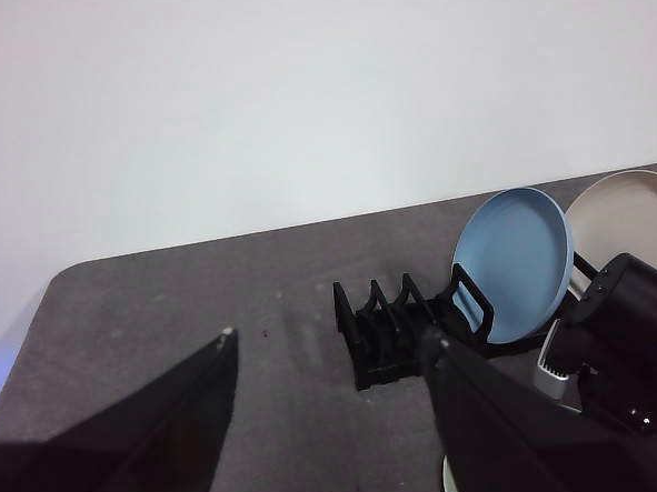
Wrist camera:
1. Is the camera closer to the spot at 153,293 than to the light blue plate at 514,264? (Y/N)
N
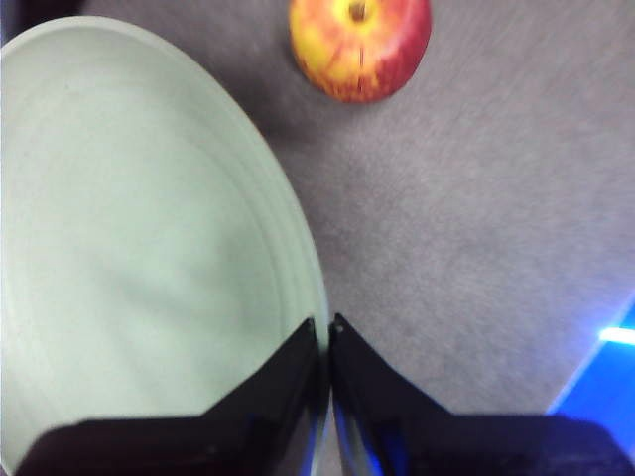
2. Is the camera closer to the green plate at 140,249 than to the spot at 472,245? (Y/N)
Y
